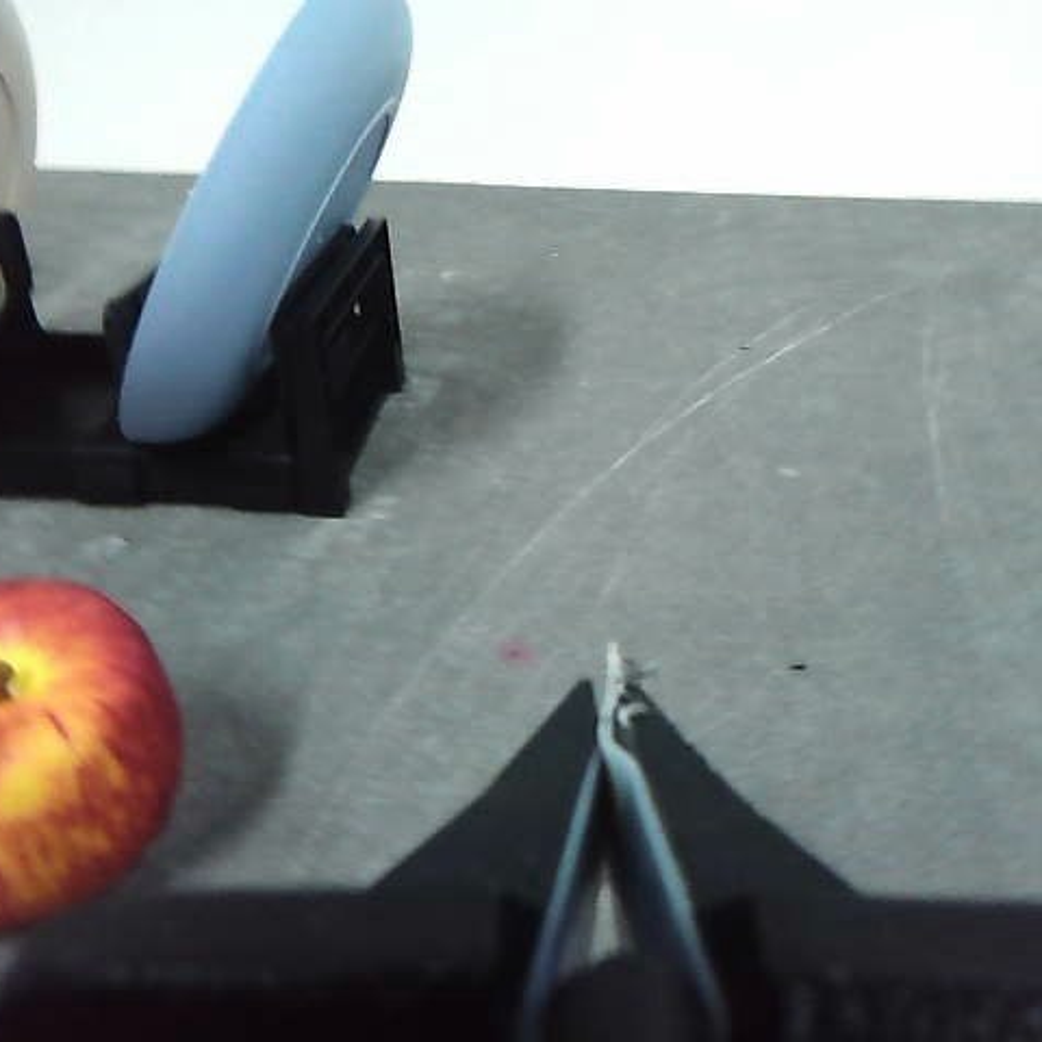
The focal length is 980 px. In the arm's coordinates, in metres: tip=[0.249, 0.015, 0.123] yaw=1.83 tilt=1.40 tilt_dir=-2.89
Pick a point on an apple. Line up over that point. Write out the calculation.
Apple: pixel (16, 750)
Going straight down, the gripper lands: below the picture
Error right in the picture ≈ -0.116 m
Error up in the picture ≈ 0.043 m
Picture right, in the arm's axes = (cos(yaw), sin(yaw)) = (cos(1.83), sin(1.83)) = (-0.256, 0.967)
Picture up, in the arm's axes = (-sin(yaw), cos(yaw)) = (-0.967, -0.256)
Move = error right × picture right + error up × picture up = -0.116 × (-0.256, 0.967) + 0.043 × (-0.967, -0.256) = (-0.012, -0.123) m
Goal = tip + move = (0.249, 0.015) + (-0.012, -0.123) = (0.237, -0.108) m
Distance to move = √((-0.012)² + (-0.123)²) = 0.124 m
Lined up already (within 0.02 m)? 0.124 ≥ 0.02, so no
